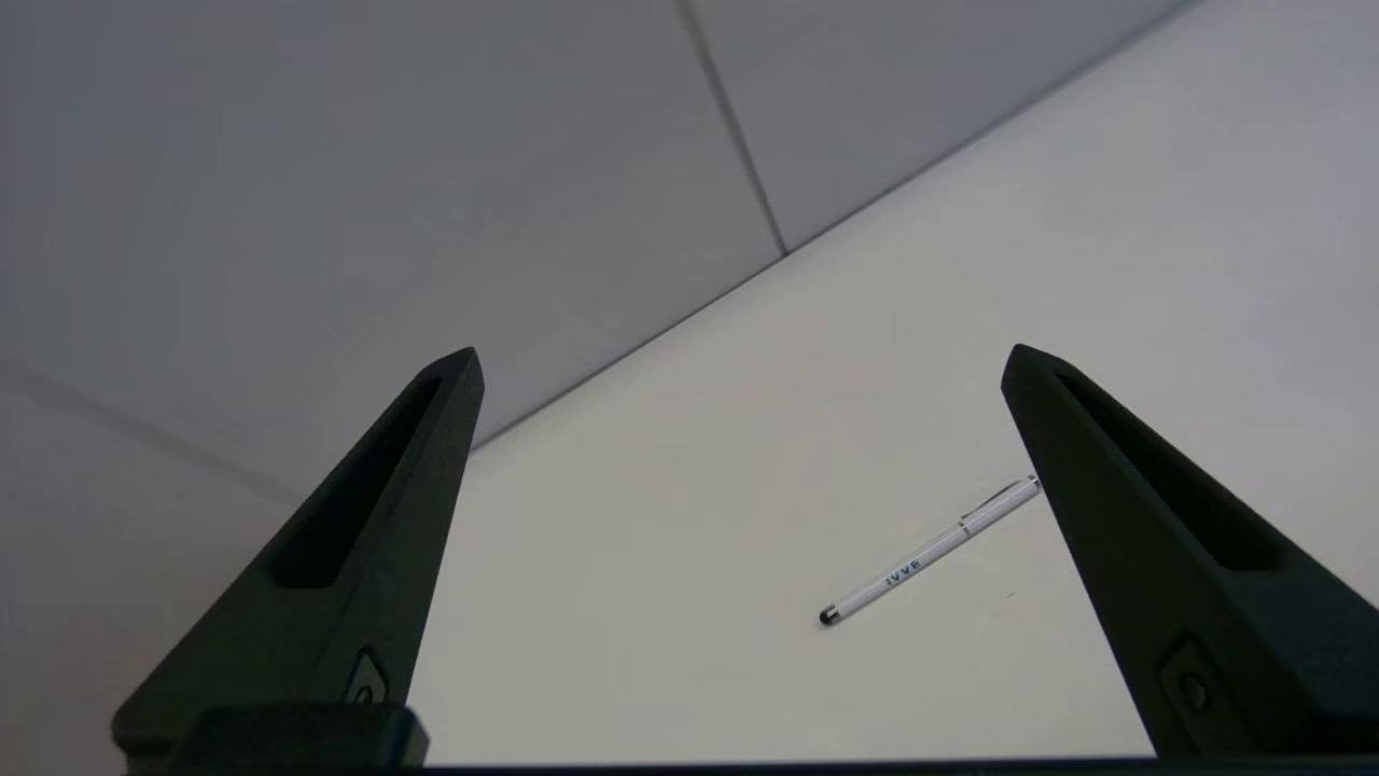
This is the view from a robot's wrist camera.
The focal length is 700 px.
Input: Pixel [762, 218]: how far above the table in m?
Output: Pixel [762, 218] is 0.048 metres above the table.
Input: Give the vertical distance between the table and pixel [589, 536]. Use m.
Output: Measured up from the table, pixel [589, 536] is at 0.000 metres.
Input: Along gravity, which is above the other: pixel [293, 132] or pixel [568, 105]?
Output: The one that's higher is pixel [293, 132].
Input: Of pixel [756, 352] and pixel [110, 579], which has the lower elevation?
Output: Of pixel [756, 352] and pixel [110, 579], pixel [756, 352] is lower.
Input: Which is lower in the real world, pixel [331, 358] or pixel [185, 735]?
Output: The one that's lower is pixel [331, 358].
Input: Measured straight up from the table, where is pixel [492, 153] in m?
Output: Measured up from the table, pixel [492, 153] is at 0.199 metres.
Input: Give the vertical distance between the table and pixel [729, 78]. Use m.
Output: Measured up from the table, pixel [729, 78] is at 0.156 metres.
